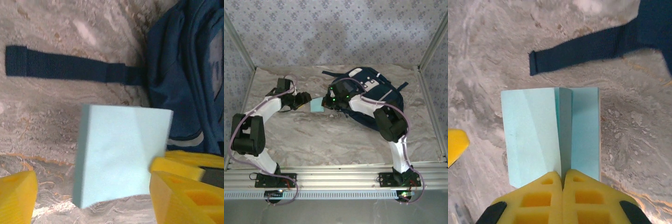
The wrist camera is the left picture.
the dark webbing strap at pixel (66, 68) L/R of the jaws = left
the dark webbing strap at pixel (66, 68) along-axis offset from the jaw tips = 0.109 m
